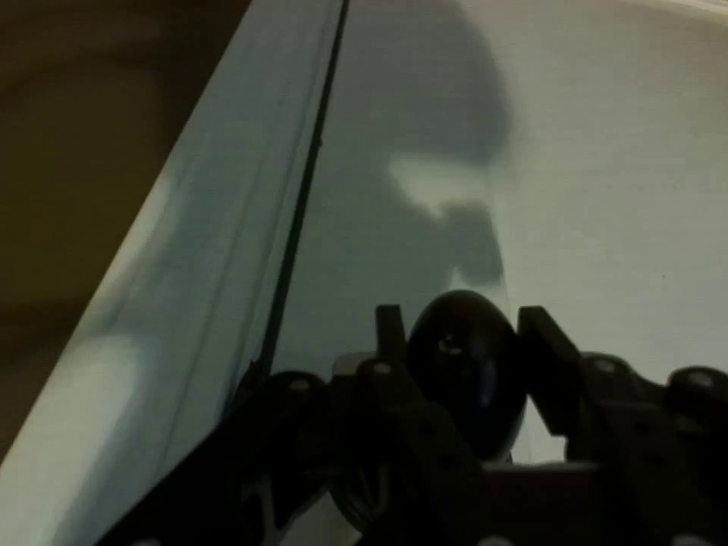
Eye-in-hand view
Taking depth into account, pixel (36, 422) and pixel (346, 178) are 20.3 centimeters apart.
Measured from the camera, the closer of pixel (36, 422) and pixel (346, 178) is pixel (36, 422).
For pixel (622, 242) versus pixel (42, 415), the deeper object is pixel (622, 242).
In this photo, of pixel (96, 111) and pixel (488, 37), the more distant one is pixel (488, 37).
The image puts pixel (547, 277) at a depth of 30.9 centimeters.
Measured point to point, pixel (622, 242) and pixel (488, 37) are 25.1 centimeters apart.
